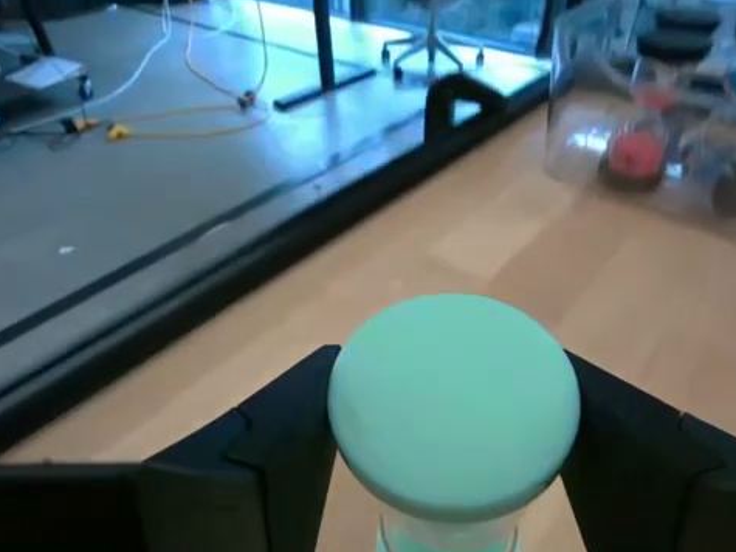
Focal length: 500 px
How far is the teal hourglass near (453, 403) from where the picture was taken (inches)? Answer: 3.3 in.
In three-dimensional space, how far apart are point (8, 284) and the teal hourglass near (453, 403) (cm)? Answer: 196.8 cm.
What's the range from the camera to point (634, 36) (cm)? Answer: 33.9 cm.
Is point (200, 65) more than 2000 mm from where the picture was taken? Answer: Yes.
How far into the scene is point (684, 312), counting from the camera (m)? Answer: 0.268 m.
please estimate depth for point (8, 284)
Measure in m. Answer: 1.665 m.
